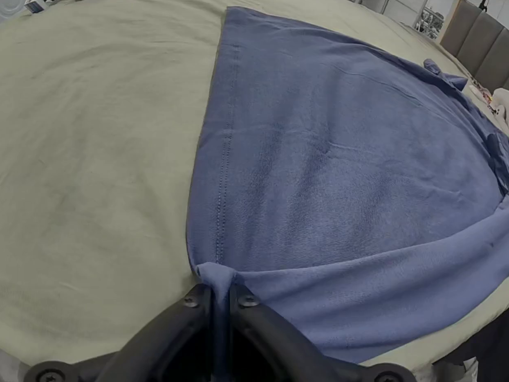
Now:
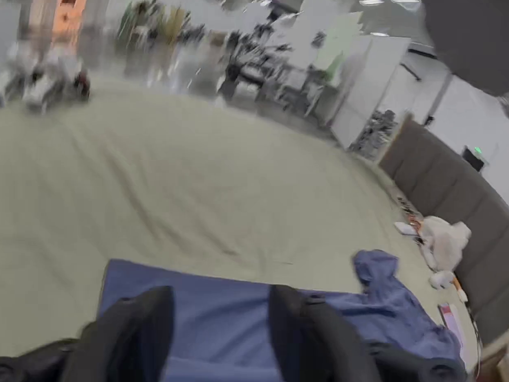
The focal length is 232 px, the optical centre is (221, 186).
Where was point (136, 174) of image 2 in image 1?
[216, 4]
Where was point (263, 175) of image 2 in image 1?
[338, 18]
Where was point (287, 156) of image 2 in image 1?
[354, 13]
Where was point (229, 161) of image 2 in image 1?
[302, 5]
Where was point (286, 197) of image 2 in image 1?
[367, 34]
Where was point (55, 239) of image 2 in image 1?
[145, 39]
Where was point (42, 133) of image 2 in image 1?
[101, 2]
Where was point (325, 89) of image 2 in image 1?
out of view
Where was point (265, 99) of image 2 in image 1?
out of view
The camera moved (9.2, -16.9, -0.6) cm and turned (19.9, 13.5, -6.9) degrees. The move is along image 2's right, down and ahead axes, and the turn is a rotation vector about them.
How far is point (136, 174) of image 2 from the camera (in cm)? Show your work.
Same point in image 1: (216, 4)
Lens distortion: too large to triangulate
Estimated depth ≈ 40.6 cm
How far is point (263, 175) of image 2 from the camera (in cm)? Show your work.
Same point in image 1: (338, 18)
Lens distortion: too large to triangulate
Estimated depth ≈ 57.3 cm
